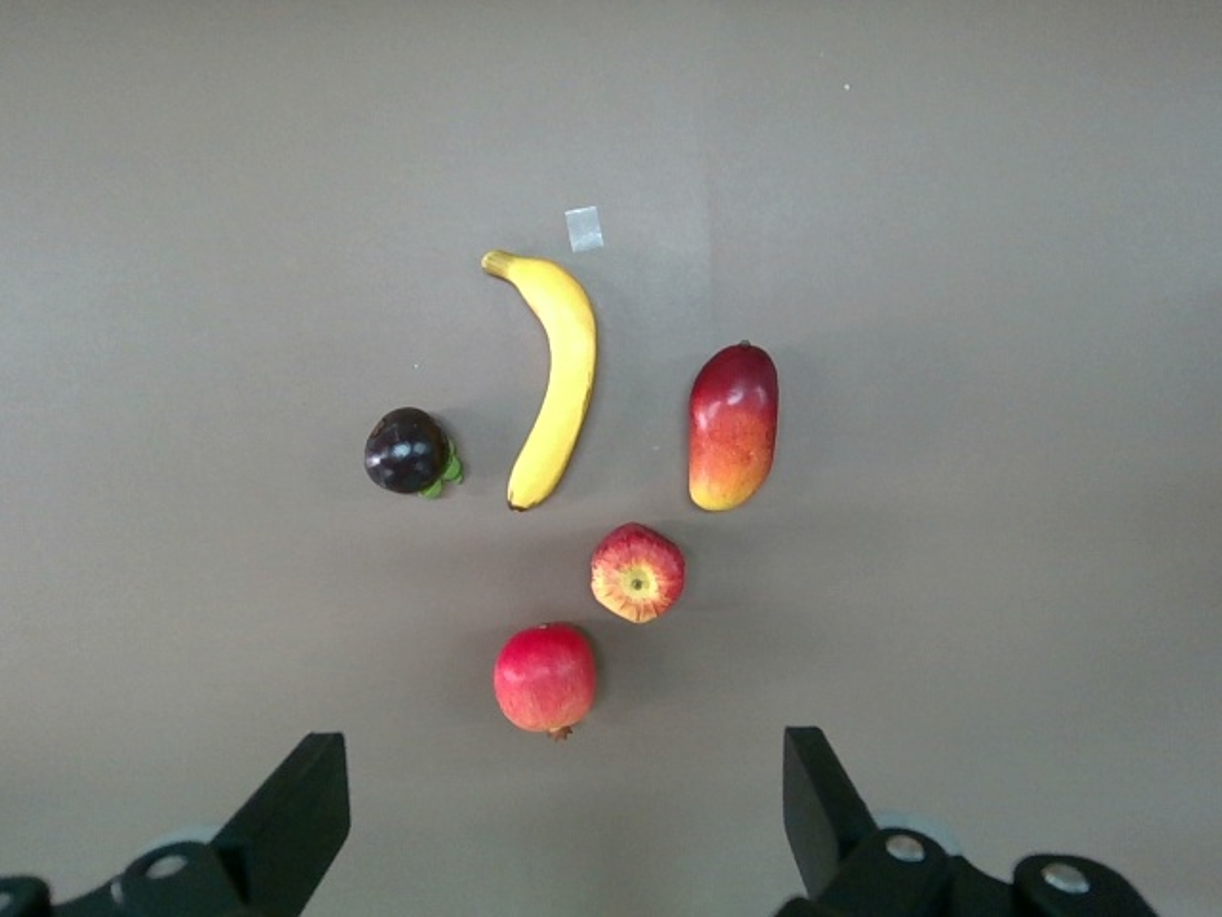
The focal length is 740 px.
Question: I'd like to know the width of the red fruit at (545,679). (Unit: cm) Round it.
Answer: 7 centimetres

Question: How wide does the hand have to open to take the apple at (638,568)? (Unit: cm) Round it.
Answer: 7 centimetres

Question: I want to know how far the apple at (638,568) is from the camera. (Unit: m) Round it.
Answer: 0.53 metres

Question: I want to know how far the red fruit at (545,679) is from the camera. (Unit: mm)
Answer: 536 millimetres

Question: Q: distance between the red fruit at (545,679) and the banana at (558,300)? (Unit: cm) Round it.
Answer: 27 centimetres

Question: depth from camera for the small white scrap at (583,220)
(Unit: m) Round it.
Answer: 0.55 metres

